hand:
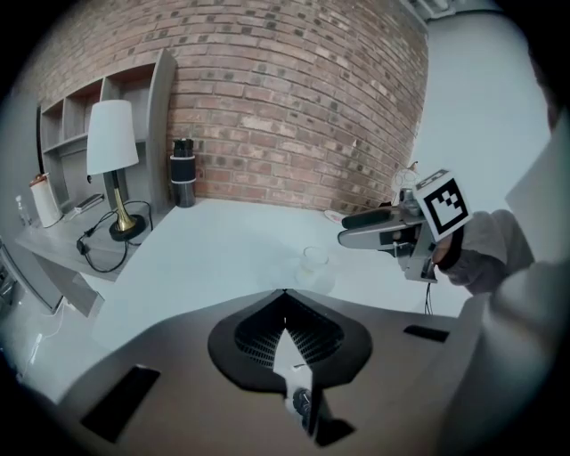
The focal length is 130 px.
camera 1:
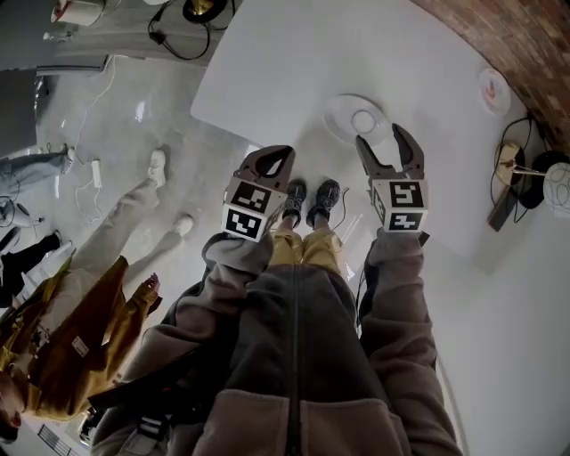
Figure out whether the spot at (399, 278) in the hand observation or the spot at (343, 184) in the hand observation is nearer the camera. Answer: Should be the spot at (399, 278) in the hand observation.
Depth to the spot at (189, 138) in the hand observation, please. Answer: The spot at (189, 138) in the hand observation sits about 415 mm away.
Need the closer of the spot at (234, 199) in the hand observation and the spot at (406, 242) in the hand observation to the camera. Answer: That's the spot at (406, 242) in the hand observation.
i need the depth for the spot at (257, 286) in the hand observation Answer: 272 mm, roughly.
